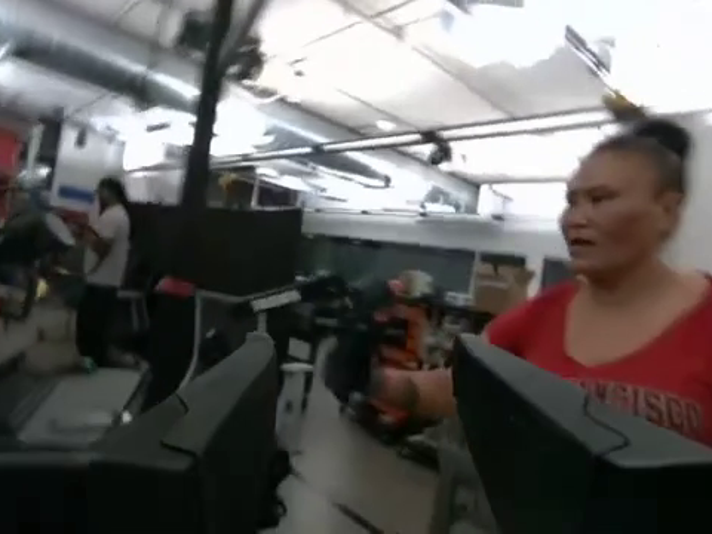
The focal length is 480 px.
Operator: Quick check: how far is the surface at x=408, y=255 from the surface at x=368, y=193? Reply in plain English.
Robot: 0.75 meters or so.
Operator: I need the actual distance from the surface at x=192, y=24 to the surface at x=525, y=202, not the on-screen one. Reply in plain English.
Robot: roughly 3.28 meters
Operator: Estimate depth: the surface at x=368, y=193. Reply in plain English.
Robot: 4.89 meters, roughly.
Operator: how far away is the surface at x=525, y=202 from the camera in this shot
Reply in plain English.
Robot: Depth: 4.63 meters.
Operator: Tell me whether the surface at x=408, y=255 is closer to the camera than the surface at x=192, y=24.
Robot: No
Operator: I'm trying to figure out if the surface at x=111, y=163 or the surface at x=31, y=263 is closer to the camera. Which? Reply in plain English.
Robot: I'd say the surface at x=31, y=263.
